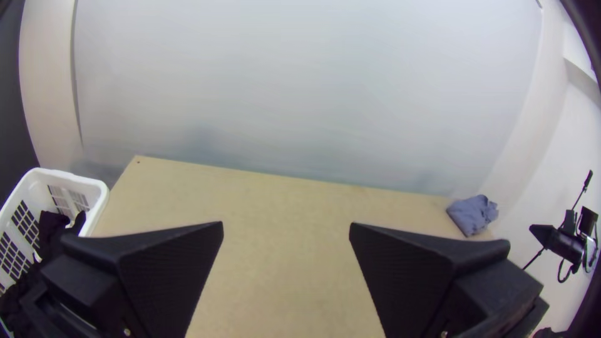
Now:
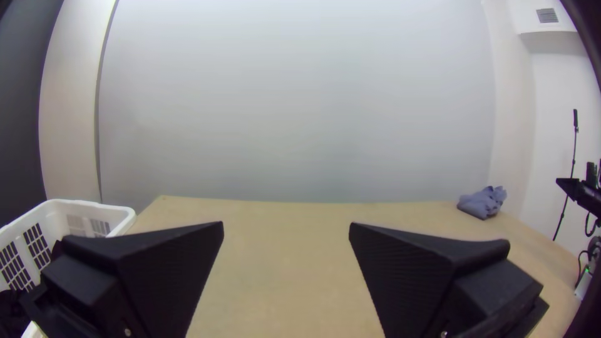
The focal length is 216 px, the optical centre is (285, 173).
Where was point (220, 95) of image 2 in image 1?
[209, 37]
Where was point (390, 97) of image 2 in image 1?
[417, 71]
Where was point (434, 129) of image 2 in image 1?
[453, 118]
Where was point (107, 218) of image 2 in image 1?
[83, 191]
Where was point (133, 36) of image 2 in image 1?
out of view
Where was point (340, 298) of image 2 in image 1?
[298, 326]
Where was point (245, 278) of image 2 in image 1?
[213, 291]
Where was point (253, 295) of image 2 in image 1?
[220, 313]
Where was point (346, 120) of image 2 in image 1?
[359, 86]
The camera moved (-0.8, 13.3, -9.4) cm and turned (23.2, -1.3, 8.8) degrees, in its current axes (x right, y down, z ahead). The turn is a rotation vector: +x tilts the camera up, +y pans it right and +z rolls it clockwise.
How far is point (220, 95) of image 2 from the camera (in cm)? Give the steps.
In image 1: (209, 37)
Lens distortion: too large to triangulate
Depth ≈ 60.8 cm
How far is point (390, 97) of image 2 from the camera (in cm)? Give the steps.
In image 1: (417, 71)
Lens distortion: too large to triangulate
Depth ≈ 66.4 cm
